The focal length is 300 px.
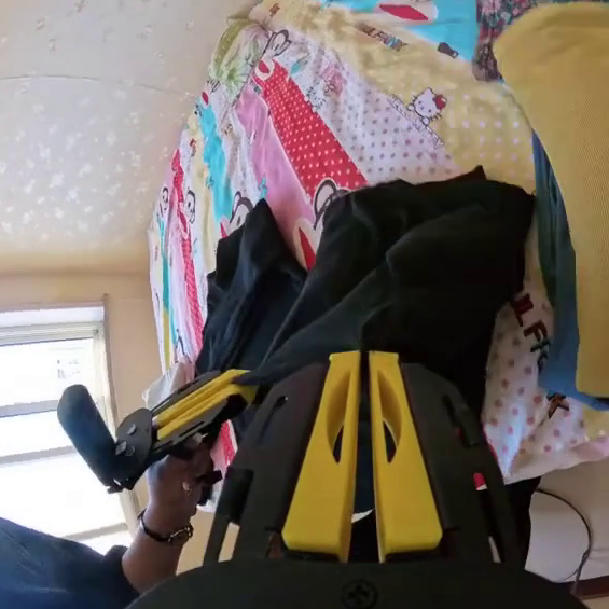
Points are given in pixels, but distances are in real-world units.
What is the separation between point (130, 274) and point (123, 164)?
3.271 ft

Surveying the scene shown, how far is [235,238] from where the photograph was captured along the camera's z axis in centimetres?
77.2

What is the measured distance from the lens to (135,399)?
187.1 centimetres

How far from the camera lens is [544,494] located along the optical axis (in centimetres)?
67.0

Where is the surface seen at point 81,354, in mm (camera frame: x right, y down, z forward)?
(-1757, 297, 2028)

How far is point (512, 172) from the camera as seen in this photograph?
0.290m

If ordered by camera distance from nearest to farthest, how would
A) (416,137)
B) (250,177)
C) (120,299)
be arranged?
(416,137)
(250,177)
(120,299)

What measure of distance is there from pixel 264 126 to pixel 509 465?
3.043 feet

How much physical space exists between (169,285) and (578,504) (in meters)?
1.943

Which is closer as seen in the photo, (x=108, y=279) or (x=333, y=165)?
(x=333, y=165)

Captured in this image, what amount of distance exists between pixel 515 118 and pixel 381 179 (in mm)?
215

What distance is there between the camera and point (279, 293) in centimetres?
62.6

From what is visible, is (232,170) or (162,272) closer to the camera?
(232,170)

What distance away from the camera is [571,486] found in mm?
604

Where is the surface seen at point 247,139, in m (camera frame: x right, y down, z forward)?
(-0.186, -0.509, 0.877)

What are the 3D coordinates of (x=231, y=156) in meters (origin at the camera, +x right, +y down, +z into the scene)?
(-0.252, -0.494, 0.961)

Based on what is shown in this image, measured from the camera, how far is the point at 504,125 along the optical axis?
29.1 centimetres

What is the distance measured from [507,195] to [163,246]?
171.1 cm

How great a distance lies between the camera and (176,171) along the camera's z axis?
60.74 inches

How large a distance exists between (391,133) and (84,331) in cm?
255.6

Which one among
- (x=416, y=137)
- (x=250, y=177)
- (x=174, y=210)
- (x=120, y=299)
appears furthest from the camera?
(x=120, y=299)

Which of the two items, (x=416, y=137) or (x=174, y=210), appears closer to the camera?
(x=416, y=137)

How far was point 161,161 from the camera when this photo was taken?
167.5 centimetres
